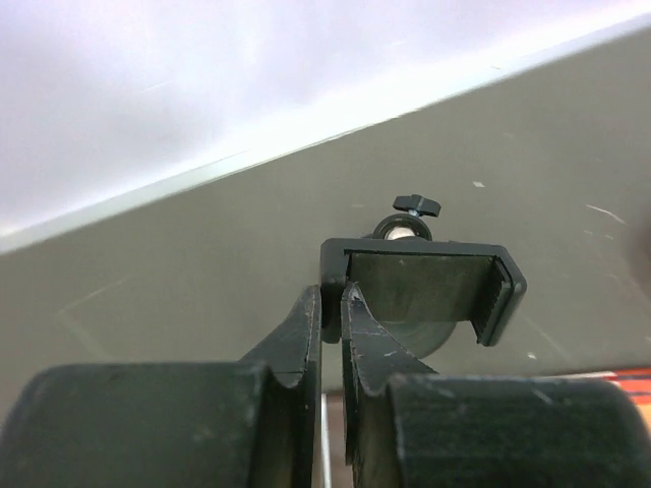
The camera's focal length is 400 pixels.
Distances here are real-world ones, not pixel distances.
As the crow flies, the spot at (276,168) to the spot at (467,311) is 347mm.
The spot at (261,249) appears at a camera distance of 427mm.
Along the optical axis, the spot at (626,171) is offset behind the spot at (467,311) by 285mm.
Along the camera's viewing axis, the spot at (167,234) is 439mm out.
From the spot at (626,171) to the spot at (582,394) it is 522mm.
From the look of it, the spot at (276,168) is 462mm from the camera.
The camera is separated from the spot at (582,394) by 32mm.
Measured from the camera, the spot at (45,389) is 33mm away.
